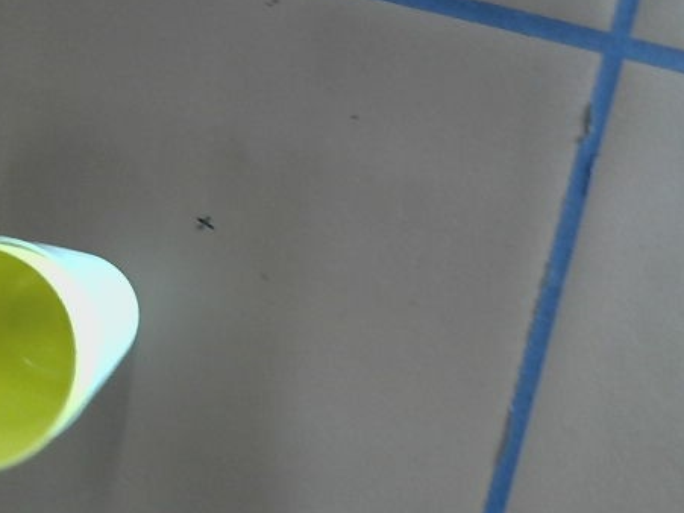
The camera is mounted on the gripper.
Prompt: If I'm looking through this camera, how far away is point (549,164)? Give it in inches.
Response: 12.8 in.

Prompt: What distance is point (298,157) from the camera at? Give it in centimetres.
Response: 32.3 cm.

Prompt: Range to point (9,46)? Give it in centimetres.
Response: 31.9 cm.

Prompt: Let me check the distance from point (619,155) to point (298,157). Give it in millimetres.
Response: 150 mm.

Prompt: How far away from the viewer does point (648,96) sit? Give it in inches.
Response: 12.7 in.

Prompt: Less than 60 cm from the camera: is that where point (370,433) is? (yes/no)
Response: Yes.

